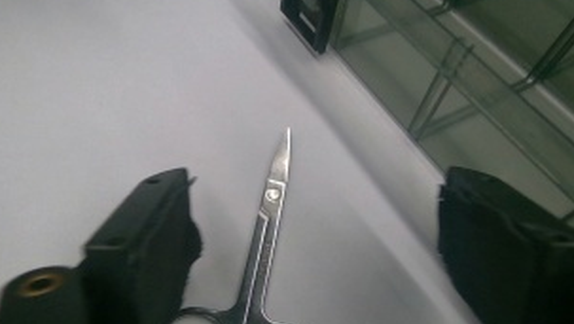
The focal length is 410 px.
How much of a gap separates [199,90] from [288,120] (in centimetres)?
3.3

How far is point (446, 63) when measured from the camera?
0.111m

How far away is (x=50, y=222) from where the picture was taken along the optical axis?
11.1 centimetres

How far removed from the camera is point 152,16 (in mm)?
162

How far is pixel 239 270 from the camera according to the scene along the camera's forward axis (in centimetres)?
10.9

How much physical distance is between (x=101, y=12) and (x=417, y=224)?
141 millimetres

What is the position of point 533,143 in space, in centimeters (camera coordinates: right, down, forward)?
(5.8, -0.4, 9.7)

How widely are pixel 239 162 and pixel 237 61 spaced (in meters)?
0.045

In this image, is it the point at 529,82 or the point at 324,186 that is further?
the point at 529,82

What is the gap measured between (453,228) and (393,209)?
34 millimetres

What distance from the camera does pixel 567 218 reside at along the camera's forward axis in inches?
3.58

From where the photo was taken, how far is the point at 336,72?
15.4cm

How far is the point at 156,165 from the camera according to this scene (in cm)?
12.4

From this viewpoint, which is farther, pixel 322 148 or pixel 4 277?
pixel 322 148

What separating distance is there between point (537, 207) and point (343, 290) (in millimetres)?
52

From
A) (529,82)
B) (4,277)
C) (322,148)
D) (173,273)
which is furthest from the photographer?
(529,82)

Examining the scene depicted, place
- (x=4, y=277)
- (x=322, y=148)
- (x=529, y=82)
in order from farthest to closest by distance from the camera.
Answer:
(x=529, y=82), (x=322, y=148), (x=4, y=277)

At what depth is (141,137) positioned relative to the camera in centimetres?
13.0

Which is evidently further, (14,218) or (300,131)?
(300,131)

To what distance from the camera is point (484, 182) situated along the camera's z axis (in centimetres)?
8.9

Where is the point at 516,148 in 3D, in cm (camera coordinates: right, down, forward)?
(5.6, -0.3, 10.1)

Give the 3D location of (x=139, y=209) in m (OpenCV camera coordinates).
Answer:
(-0.027, 0.009, 0.074)

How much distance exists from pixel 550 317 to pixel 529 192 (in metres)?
0.039
